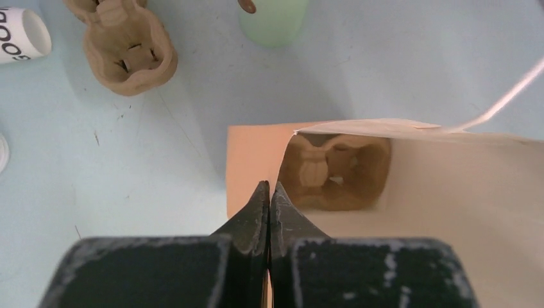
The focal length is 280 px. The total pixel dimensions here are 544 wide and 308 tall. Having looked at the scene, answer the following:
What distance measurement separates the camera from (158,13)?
437 mm

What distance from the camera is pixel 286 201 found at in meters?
0.111

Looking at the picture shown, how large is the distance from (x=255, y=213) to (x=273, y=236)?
0.70 inches

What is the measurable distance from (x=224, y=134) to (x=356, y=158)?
0.646 ft

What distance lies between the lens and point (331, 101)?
44.1 cm

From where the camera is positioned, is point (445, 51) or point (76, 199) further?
point (445, 51)

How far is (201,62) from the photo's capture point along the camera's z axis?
1.420 feet

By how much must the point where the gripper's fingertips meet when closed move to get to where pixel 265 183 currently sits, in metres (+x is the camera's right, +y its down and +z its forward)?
(-0.002, -0.004, -0.009)

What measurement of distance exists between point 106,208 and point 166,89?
0.649 ft

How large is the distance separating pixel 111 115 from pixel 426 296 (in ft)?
1.546

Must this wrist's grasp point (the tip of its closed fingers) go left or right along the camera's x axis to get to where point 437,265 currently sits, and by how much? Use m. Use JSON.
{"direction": "right", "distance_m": 0.021}

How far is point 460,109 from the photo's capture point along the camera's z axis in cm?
45.5

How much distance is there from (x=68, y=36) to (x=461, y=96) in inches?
25.15

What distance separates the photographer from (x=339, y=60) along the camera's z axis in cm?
45.0

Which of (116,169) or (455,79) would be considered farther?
(455,79)

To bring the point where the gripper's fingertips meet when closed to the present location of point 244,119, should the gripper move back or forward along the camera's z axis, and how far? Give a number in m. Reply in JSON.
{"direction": "forward", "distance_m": 0.278}

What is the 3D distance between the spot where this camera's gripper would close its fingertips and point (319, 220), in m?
0.200

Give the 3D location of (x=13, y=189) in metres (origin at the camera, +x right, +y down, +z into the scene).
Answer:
(-0.373, 0.049, 0.393)

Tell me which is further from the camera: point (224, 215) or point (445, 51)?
point (445, 51)

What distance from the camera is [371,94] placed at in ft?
1.466

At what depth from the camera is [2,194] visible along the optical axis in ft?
1.283

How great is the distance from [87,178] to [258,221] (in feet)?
1.346

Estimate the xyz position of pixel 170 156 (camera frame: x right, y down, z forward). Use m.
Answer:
(-0.155, 0.002, 0.414)

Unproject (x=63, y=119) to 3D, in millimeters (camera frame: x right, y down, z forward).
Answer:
(-313, -54, 408)

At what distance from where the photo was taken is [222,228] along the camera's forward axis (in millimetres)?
85
